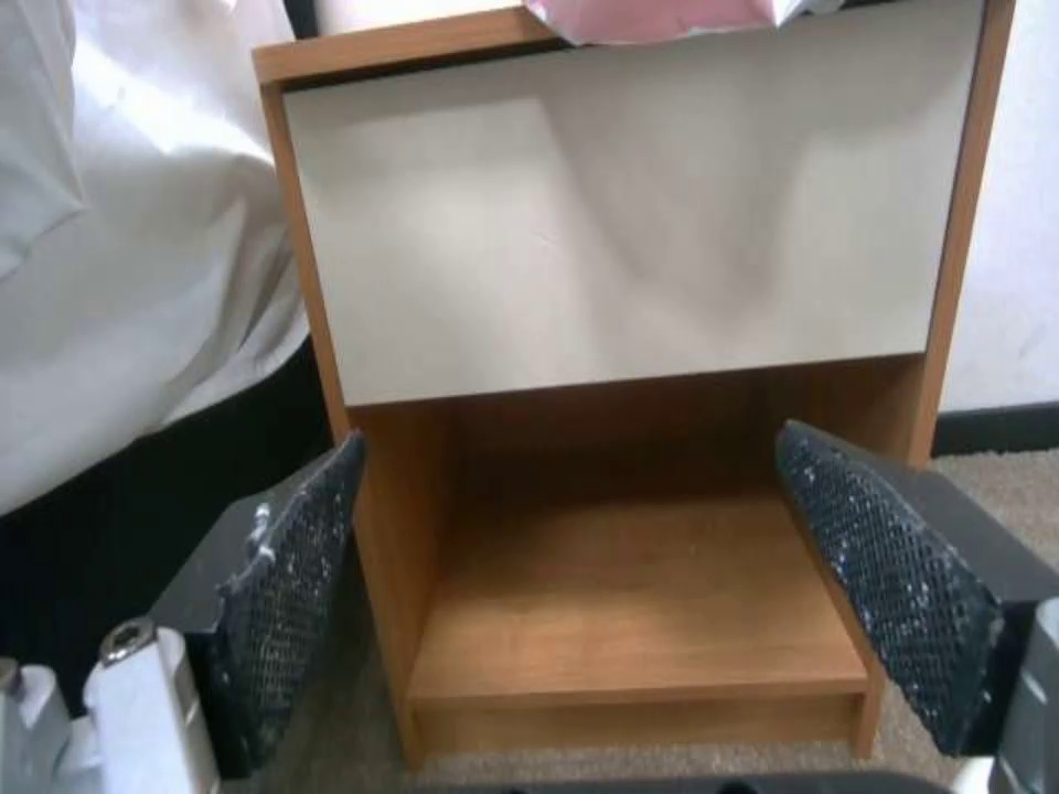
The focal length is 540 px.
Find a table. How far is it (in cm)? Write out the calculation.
Pixel: (617, 276)
Edges: (327, 392), (940, 377)
Span in the image = √((940 − 327)² + (392 − 377)²) = 613 px
Actual span ≈ 39.4 cm
Distance from the camera = focal length × actual span / span in the image = 540 × 39.4 / 613 = 34.7 cm
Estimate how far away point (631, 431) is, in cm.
70.3
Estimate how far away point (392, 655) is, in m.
0.457
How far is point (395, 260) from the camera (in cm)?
32.6
